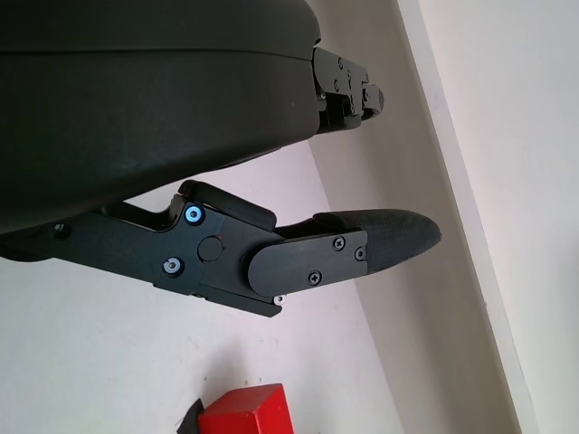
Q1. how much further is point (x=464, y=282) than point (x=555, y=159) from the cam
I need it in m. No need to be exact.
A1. 0.09 metres

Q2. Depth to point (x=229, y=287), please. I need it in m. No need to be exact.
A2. 0.09 metres

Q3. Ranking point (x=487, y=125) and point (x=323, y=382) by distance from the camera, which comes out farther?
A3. point (x=487, y=125)

